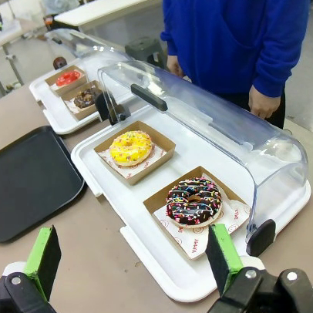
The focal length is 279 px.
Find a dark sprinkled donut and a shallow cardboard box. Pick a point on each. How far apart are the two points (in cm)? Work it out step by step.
Dark sprinkled donut: pixel (194, 201), depth ≈ 44.6 cm
Shallow cardboard box: pixel (165, 155), depth ≈ 55.3 cm
Difference in the image plane ≈ 8.3 cm
Depth difference = 55.3 - 44.6 = 10.7 cm
Straight-line distance = √(difference in the image plane² + depth difference²) = √(8.3² + 10.7²) = 13.5 cm
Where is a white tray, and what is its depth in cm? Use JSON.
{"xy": [136, 241], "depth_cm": 43.1}
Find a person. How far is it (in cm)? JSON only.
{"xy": [235, 15], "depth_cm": 58.5}
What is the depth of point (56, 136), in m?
0.737
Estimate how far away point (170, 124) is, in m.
0.671
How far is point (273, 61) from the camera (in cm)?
58.5
